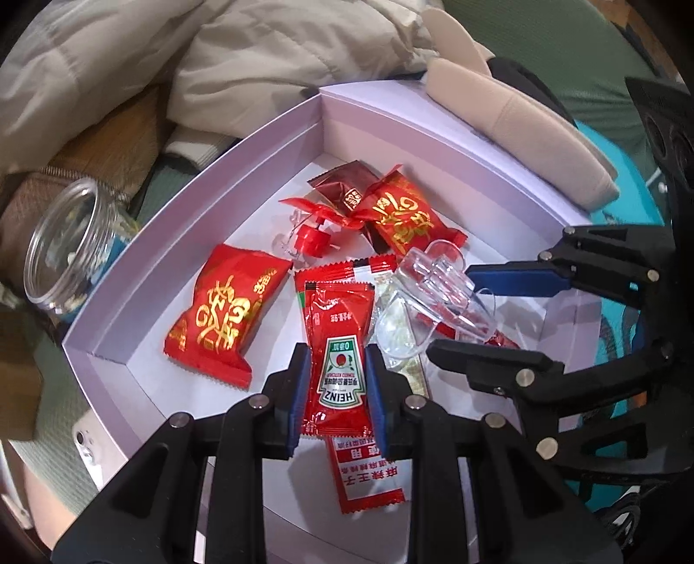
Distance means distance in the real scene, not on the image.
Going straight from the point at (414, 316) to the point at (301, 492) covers 0.111 metres.
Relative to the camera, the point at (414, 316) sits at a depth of 0.124 metres.
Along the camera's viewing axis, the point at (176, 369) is 0.127 metres out.
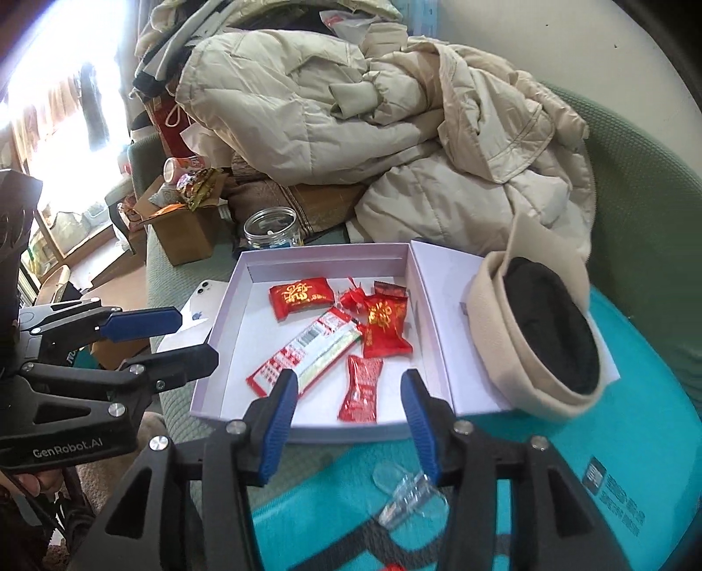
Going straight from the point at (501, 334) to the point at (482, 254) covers 0.216 metres.
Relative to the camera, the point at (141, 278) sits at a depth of 0.572 metres.
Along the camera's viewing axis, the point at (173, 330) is 0.154 metres out.
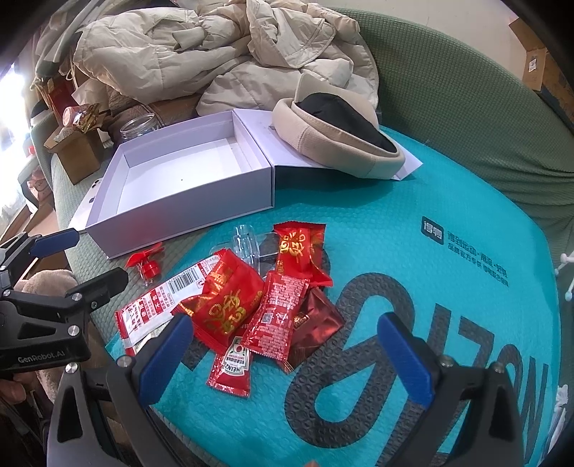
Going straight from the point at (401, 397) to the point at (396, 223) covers 0.203 metres.
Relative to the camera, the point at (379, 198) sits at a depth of 0.280 metres.
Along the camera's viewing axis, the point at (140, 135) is 0.295 metres out.
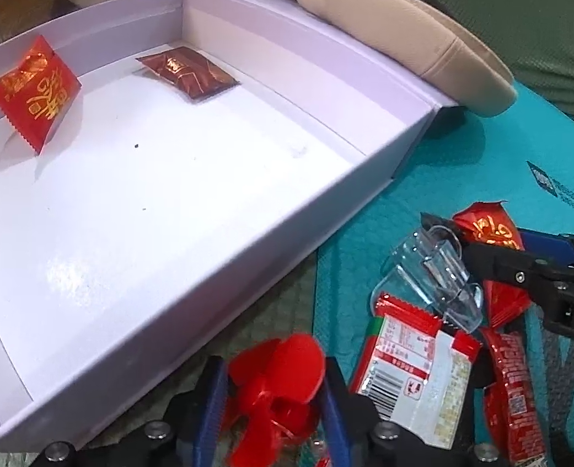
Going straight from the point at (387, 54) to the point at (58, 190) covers 0.211 metres.
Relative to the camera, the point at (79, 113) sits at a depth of 0.181 metres.
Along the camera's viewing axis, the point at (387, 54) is 0.194 metres out.
